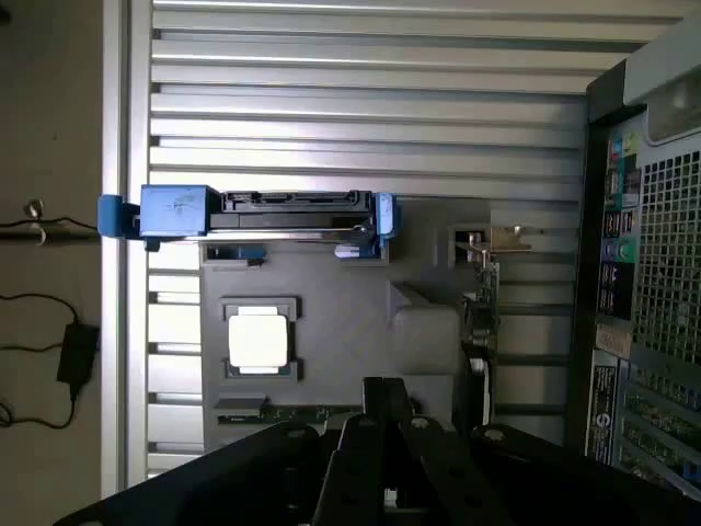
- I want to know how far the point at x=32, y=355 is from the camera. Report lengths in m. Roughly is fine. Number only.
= 1.22
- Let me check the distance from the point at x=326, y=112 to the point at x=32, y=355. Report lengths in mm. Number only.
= 1319
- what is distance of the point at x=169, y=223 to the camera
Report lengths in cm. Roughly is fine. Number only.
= 17
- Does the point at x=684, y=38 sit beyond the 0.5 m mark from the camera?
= No.
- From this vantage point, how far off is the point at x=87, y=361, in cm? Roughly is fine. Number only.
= 121
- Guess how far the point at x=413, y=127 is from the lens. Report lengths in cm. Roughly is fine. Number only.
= 33
